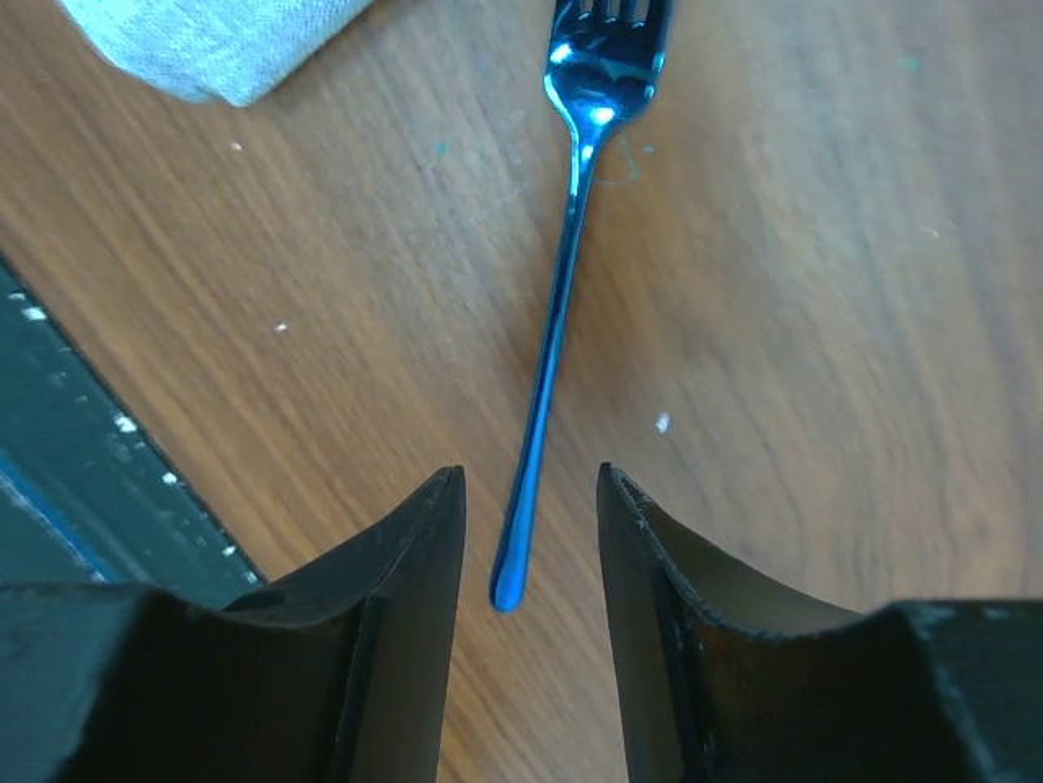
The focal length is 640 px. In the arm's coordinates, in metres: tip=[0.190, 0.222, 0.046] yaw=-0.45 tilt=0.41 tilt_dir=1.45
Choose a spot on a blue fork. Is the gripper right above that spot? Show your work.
Blue fork: pixel (607, 53)
Going straight down, the gripper lands at: (546, 410)
Offset right in the image: about 0.012 m
Offset up in the image: about 0.087 m
Image right, in the arm's axes = (cos(yaw), sin(yaw)) = (cos(-0.45), sin(-0.45)) = (0.900, -0.435)
Image up, in the arm's axes = (-sin(yaw), cos(yaw)) = (0.435, 0.900)
Move = offset right * image right + offset up * image up = 0.012 * (0.900, -0.435) + 0.087 * (0.435, 0.900) = (0.049, 0.073) m
New position = tip + move = (0.190, 0.222) + (0.049, 0.073) = (0.239, 0.295) m
Length of the move = sqrt(0.049^2 + 0.073^2) = 0.088 m
Lined up (within 0.02 m)? 0.088 >= 0.02, so no
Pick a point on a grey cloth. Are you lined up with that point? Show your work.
Grey cloth: pixel (204, 49)
Going straight down, the gripper lands at: (546, 410)
Offset right in the image: about -0.065 m
Offset up in the image: about 0.089 m
Image right, in the arm's axes = (cos(yaw), sin(yaw)) = (cos(-0.45), sin(-0.45)) = (0.900, -0.435)
Image up, in the arm's axes = (-sin(yaw), cos(yaw)) = (0.435, 0.900)
Move = offset right * image right + offset up * image up = -0.065 * (0.900, -0.435) + 0.089 * (0.435, 0.900) = (-0.020, 0.108) m
New position = tip + move = (0.190, 0.222) + (-0.020, 0.108) = (0.170, 0.330) m
Length of the move = sqrt((-0.020)^2 + 0.108^2) = 0.110 m
Lined up (within 0.02 m)? 0.110 >= 0.02, so no
